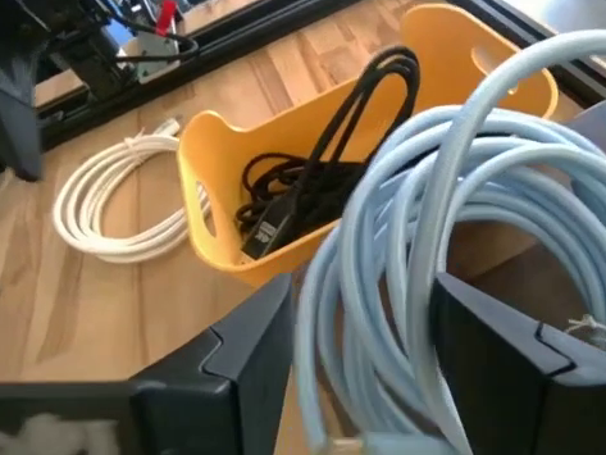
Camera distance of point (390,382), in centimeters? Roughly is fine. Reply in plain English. It's about 13 cm away.
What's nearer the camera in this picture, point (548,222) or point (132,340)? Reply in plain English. The nearer one is point (548,222).
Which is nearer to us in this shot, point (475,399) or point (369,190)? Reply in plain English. Looks like point (475,399).
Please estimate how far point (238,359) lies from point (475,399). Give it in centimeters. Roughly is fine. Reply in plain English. About 5 cm.
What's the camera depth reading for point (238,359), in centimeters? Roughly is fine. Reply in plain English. 6 cm or so.
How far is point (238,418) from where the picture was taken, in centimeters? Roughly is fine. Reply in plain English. Approximately 6 cm.
